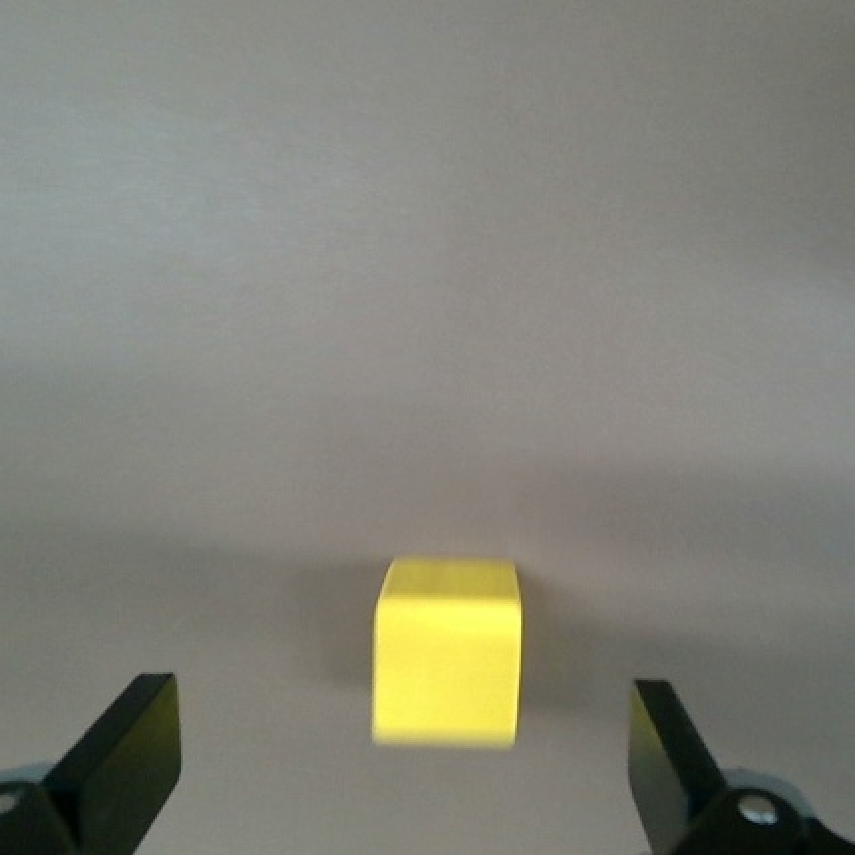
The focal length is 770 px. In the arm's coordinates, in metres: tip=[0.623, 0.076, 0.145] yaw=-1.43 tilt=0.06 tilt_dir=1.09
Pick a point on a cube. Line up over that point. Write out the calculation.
Cube: at (450, 651)
Spot straight below the gripper: (449, 543)
Gap right in the picture ~ 0.003 m
Gap up in the picture ~ -0.025 m
Picture right, in the arm's axes = (cos(yaw), sin(yaw)) = (cos(-1.43), sin(-1.43)) = (0.140, -0.990)
Picture up, in the arm's axes = (-sin(yaw), cos(yaw)) = (0.990, 0.140)
Move = gap right * picture right + gap up * picture up = 0.003 * (0.140, -0.990) + (-0.025) * (0.990, 0.140) = (-0.024, -0.006) m
Goal = tip + move = (0.623, 0.076) + (-0.024, -0.006) = (0.599, 0.070) m
Length of the move = sqrt((-0.024)**2 + (-0.006)**2) = 0.025 m
Lined up to begin with (within 0.02 m)? 0.025 >= 0.02, so no
